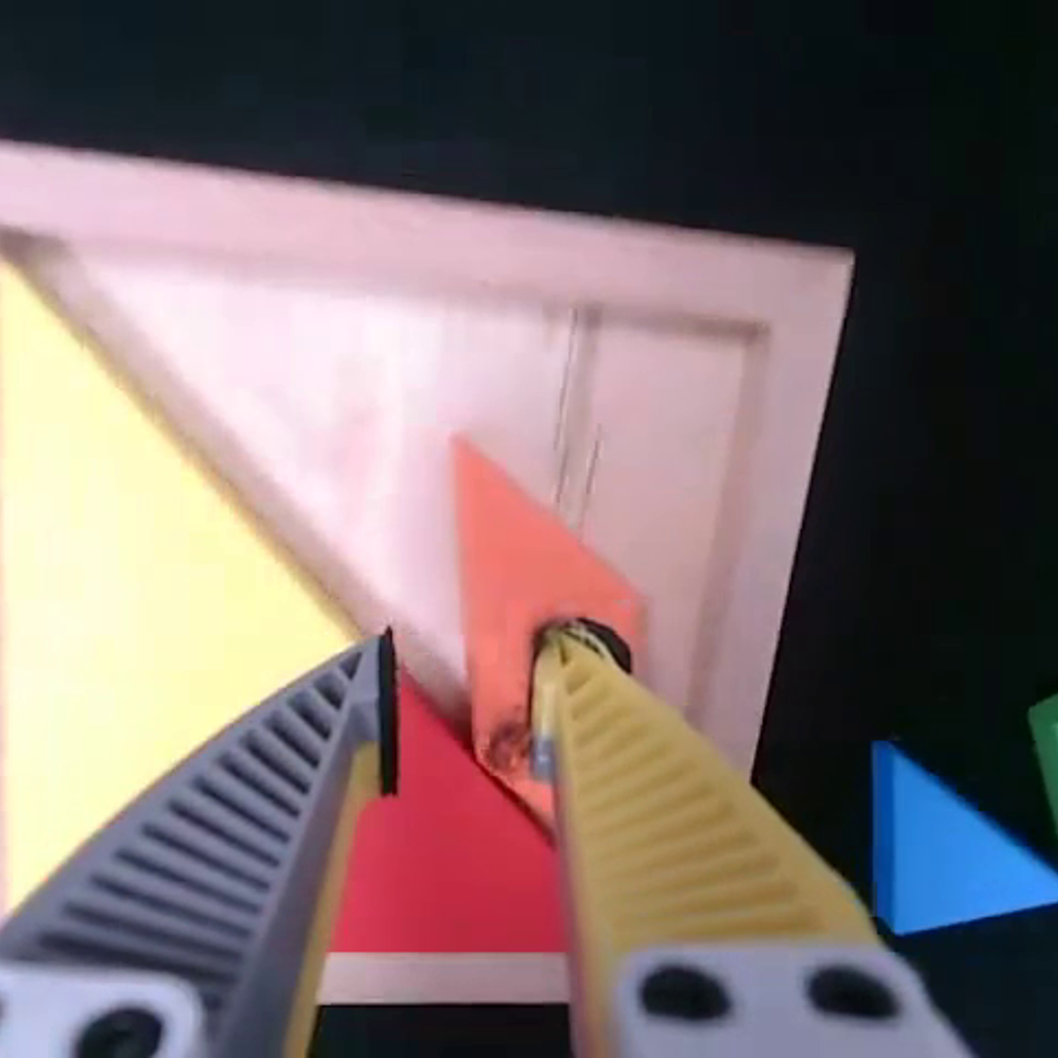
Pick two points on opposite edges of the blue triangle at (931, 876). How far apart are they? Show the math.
Real size ≈ 2.5 cm
Endpoints: (890, 931), (981, 811)
Size in the image = sqrt((981 - 890)^2 + (931 - 811)^2) = 151 px
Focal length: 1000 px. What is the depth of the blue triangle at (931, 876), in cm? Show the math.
Depth = focal length * real size / size in the image = 1000 * 2.5 / 151 = 16.6 cm
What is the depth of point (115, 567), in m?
0.136
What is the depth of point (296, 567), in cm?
13.9
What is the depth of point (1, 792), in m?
0.143
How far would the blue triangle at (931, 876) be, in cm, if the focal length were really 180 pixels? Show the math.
Depth = focal length * real size / size in the image = 180 * 2.5 / 151 = 3.0 cm
